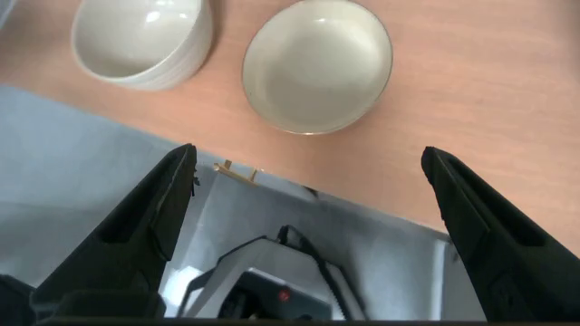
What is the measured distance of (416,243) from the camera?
0.93 m

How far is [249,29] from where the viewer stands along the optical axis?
1.219 ft

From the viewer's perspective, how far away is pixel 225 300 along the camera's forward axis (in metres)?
0.97

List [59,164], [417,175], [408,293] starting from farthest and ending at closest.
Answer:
[408,293] → [59,164] → [417,175]

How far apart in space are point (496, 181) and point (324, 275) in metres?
0.76

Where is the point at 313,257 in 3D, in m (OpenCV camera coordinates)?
(0.073, 0.301, 0.954)

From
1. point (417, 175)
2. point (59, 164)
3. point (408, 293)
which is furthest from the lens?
point (408, 293)

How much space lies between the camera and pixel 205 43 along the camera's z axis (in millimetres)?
330

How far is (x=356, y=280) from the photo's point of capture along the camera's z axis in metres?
0.98

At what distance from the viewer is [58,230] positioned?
618mm

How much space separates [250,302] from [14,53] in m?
0.84

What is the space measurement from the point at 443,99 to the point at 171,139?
0.977 ft

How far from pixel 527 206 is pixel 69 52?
1.925 feet

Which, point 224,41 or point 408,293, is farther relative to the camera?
point 408,293

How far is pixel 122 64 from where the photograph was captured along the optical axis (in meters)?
0.34

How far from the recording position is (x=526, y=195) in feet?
0.84

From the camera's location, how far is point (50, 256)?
62.1 cm

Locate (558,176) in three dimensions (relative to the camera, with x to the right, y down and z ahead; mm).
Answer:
(228, 11, 254)

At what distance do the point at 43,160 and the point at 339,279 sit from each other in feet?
2.74

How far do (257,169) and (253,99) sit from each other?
0.08m

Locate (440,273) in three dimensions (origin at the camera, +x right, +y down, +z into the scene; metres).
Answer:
(0.453, 0.334, 0.899)

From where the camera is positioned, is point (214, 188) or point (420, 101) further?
point (214, 188)
